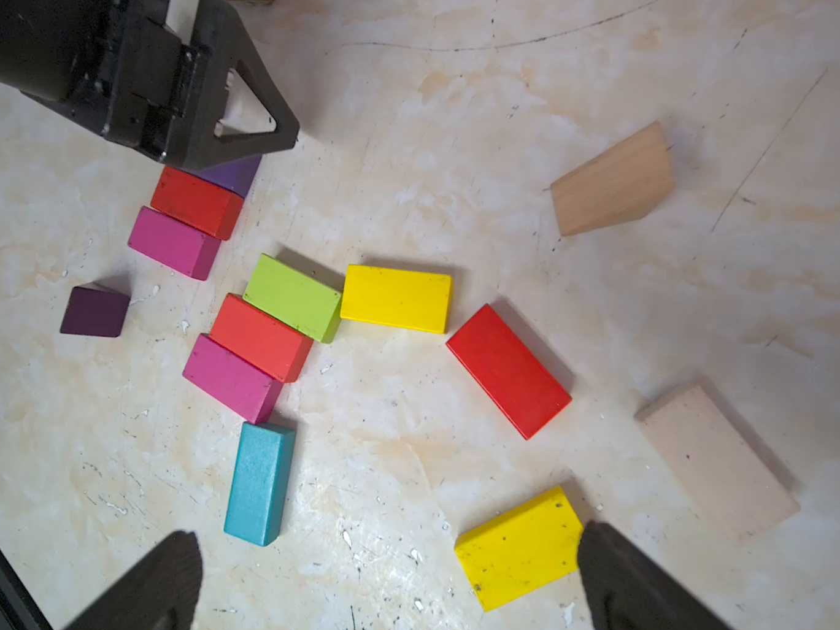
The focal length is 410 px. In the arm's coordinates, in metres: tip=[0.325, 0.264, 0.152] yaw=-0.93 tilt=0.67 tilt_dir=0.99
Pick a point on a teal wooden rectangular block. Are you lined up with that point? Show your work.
Teal wooden rectangular block: at (265, 442)
Going straight down, the gripper lands at: (456, 456)
Offset right in the picture: about -0.110 m
Offset up in the picture: about 0.005 m
Picture right, in the arm's axes = (cos(yaw), sin(yaw)) = (cos(-0.93), sin(-0.93)) = (0.598, -0.802)
Picture up, in the arm's axes = (-sin(yaw), cos(yaw)) = (0.802, 0.598)
Move = offset right * picture right + offset up * picture up = -0.110 * (0.598, -0.802) + 0.005 * (0.802, 0.598) = (-0.062, 0.091) m
Goal = tip + move = (0.325, 0.264) + (-0.062, 0.091) = (0.263, 0.355) m
Distance to move = sqrt((-0.062)^2 + 0.091^2) = 0.110 m
Lined up (within 0.02 m)? 0.110 >= 0.02, so no
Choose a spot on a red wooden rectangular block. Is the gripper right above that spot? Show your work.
Red wooden rectangular block: at (188, 197)
Going straight down, the gripper lands at: (456, 456)
Offset right in the picture: about -0.173 m
Offset up in the picture: about 0.151 m
Picture right, in the arm's axes = (cos(yaw), sin(yaw)) = (cos(-0.93), sin(-0.93)) = (0.598, -0.802)
Picture up, in the arm's axes = (-sin(yaw), cos(yaw)) = (0.802, 0.598)
Move = offset right * picture right + offset up * picture up = -0.173 * (0.598, -0.802) + 0.151 * (0.802, 0.598) = (0.018, 0.229) m
Goal = tip + move = (0.325, 0.264) + (0.018, 0.229) = (0.343, 0.493) m
Distance to move = sqrt(0.018^2 + 0.229^2) = 0.230 m
Lined up (within 0.02 m)? 0.230 >= 0.02, so no
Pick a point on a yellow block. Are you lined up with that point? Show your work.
Yellow block: at (519, 552)
Going straight down, the gripper lands at: (456, 456)
Offset right in the picture: about 0.031 m
Offset up in the picture: about -0.038 m
Picture right, in the arm's axes = (cos(yaw), sin(yaw)) = (cos(-0.93), sin(-0.93)) = (0.598, -0.802)
Picture up, in the arm's axes = (-sin(yaw), cos(yaw)) = (0.802, 0.598)
Move = offset right * picture right + offset up * picture up = 0.031 * (0.598, -0.802) + (-0.038) * (0.802, 0.598) = (-0.012, -0.048) m
Goal = tip + move = (0.325, 0.264) + (-0.012, -0.048) = (0.313, 0.216) m
Distance to move = sqrt((-0.012)^2 + (-0.048)^2) = 0.049 m
Lined up (within 0.02 m)? 0.049 >= 0.02, so no
